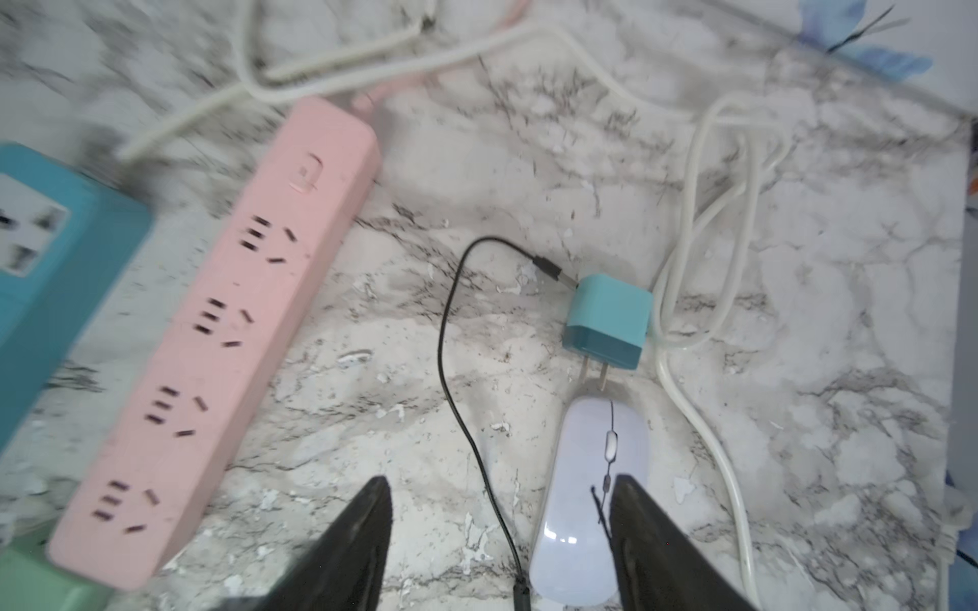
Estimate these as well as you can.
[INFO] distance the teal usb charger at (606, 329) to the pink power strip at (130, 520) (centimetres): 24.0
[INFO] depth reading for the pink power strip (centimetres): 15.2
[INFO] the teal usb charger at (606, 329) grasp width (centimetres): 4.5
